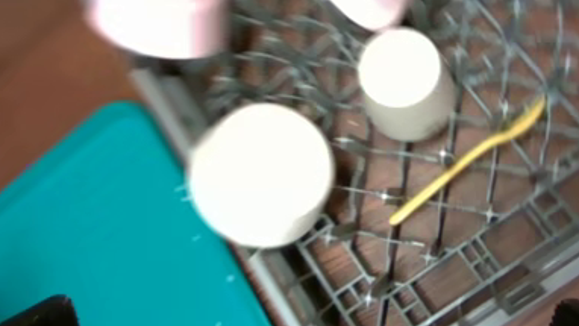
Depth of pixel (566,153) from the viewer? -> 15.3 in
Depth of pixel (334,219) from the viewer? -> 18.0 in
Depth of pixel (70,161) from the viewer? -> 22.8 in
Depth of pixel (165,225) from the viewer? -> 20.8 in
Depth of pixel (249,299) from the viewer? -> 19.2 in
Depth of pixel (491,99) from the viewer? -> 16.4 in
